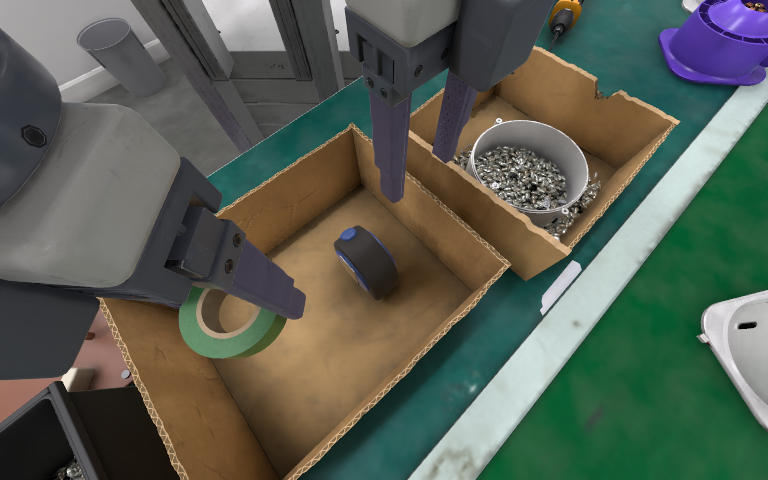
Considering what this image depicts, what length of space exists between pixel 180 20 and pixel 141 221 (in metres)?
0.723

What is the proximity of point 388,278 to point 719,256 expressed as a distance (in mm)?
378

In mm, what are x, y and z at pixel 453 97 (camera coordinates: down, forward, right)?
(-95, 189, 46)

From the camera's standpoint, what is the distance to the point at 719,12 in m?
0.403

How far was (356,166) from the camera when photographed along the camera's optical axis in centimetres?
33.9

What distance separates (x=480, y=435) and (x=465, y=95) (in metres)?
0.284

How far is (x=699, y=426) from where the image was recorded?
0.852 ft

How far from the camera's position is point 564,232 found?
31.4 centimetres

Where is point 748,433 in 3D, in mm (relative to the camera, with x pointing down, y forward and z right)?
(174, 257, 328)

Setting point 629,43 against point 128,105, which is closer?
point 629,43

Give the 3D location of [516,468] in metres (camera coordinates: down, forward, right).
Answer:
(0.202, 0.251, 0.117)

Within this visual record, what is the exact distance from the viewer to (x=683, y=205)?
347 millimetres

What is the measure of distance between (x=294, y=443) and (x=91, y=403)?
0.523ft

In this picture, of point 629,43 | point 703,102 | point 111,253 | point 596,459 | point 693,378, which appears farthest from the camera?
point 629,43

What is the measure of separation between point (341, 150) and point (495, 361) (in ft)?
0.880

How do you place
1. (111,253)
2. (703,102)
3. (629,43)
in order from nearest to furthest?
(111,253) < (703,102) < (629,43)

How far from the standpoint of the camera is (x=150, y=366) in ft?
0.704

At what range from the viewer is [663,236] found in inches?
13.05

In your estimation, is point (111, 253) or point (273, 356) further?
point (273, 356)

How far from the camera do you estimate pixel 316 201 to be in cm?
33.4

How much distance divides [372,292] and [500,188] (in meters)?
0.202

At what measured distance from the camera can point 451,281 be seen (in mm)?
318

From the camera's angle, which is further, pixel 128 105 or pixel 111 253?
pixel 128 105
